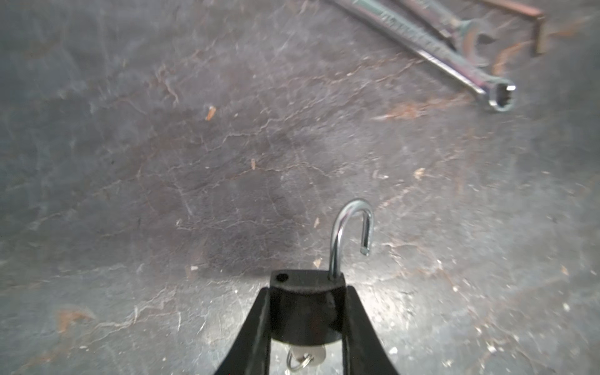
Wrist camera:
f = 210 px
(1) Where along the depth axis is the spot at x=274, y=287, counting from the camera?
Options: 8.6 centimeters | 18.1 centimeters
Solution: 8.6 centimeters
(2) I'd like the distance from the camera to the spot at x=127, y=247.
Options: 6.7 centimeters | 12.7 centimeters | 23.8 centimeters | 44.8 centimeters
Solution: 12.7 centimeters
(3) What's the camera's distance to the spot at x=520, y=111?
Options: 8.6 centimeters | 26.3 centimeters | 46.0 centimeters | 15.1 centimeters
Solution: 15.1 centimeters
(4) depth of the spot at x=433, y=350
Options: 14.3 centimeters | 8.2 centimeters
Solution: 14.3 centimeters
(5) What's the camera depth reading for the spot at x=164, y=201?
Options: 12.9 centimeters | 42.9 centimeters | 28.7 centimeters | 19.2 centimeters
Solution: 12.9 centimeters
